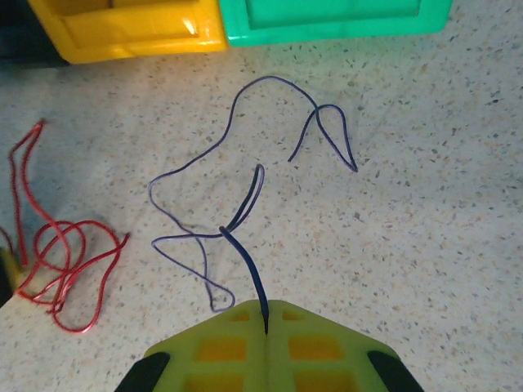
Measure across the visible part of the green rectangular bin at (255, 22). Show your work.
Real span ~ 11.8 cm
Edge pixels: (224, 22), (444, 22)
Span in pixels = 444 - 224 = 220 px
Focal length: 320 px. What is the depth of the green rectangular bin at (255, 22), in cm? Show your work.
Distance = focal length * real span / span in pixels = 320 * 11.8 / 220 = 17.2 cm
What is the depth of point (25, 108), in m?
0.27
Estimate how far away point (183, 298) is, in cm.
21.8
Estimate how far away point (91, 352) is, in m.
0.23
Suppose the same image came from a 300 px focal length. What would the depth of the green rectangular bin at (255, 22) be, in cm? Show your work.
Distance = focal length * real span / span in pixels = 300 * 11.8 / 220 = 16.1 cm
